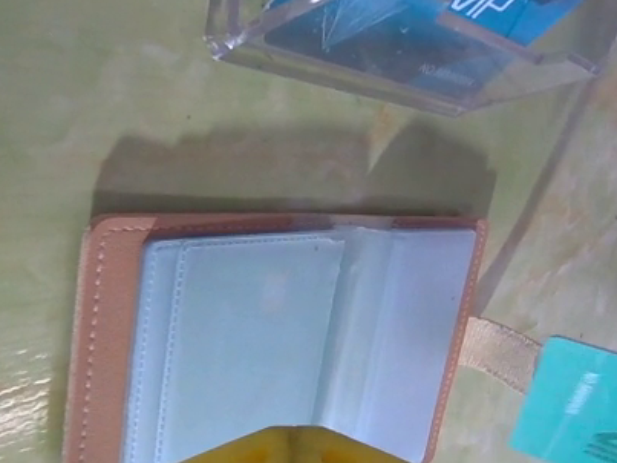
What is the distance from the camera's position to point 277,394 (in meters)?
0.17

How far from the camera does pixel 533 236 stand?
10.92 inches

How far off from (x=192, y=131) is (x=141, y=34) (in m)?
0.02

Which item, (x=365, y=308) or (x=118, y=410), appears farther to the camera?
(x=365, y=308)

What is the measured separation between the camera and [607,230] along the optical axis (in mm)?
341

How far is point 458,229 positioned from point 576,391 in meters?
0.07

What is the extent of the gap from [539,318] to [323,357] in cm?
17.5

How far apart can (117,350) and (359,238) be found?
2.97 inches

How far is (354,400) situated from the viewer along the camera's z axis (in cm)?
19.1

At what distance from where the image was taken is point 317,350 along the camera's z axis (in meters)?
0.17

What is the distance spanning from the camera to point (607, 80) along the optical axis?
28.9 cm

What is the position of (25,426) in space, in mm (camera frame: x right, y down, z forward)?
(-62, 43, 128)

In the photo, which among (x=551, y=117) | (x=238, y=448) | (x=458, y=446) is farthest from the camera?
(x=458, y=446)

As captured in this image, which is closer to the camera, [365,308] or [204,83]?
[204,83]

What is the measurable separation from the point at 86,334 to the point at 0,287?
0.79 inches

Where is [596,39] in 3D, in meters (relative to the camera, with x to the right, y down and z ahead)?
(0.082, -0.055, 0.173)

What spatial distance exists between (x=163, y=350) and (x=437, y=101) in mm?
116

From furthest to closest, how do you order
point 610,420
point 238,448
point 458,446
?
point 458,446 > point 610,420 > point 238,448

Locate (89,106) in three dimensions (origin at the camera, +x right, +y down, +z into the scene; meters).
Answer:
(-0.044, -0.025, 0.120)

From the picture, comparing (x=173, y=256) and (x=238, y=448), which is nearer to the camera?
(x=238, y=448)

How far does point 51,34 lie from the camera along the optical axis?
11.1cm

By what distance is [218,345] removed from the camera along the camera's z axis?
0.481 ft

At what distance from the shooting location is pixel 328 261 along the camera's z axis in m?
0.17
